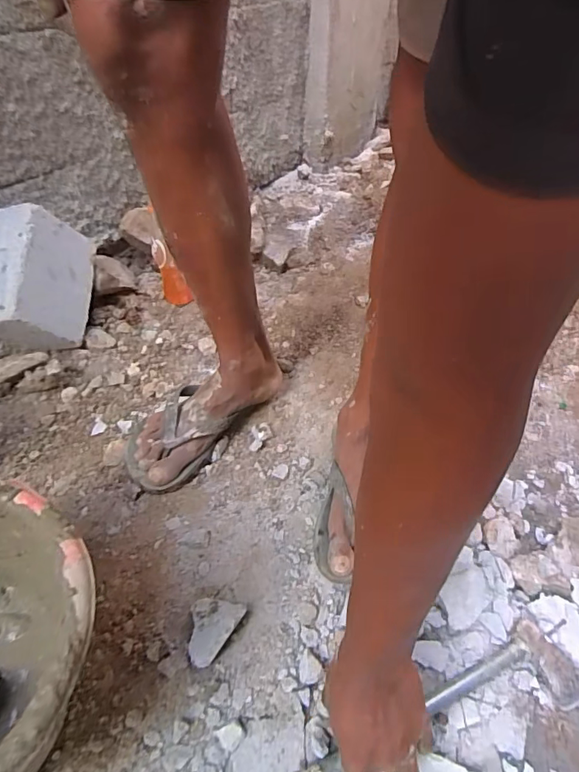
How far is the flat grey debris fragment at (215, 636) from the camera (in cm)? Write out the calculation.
Edges: (240, 603), (194, 667)
Real size ≈ 8.5 cm
Apparent size = √((240 - 194)² + (667 - 603)²) = 79 px
Focal length ≈ 490 px
Depth = focal length · real size / apparent size = 490 · 8.5 / 79 = 52.7 cm
